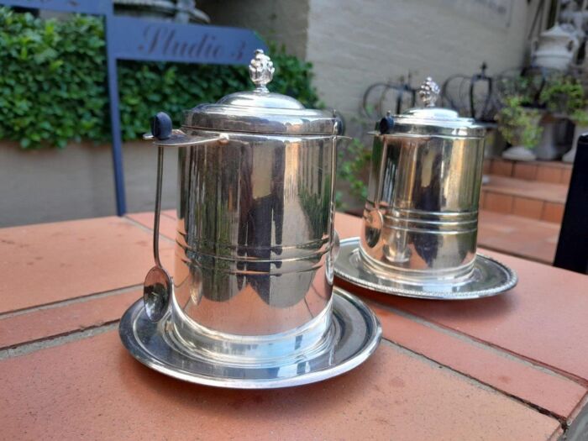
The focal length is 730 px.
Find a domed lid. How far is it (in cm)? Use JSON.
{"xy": [261, 109], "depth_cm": 45.0}
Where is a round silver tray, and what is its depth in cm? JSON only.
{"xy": [290, 374], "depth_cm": 45.2}
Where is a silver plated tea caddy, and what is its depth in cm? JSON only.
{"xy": [250, 249], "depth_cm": 45.4}
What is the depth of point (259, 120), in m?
0.44
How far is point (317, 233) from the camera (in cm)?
47.5
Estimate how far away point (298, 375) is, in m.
0.45
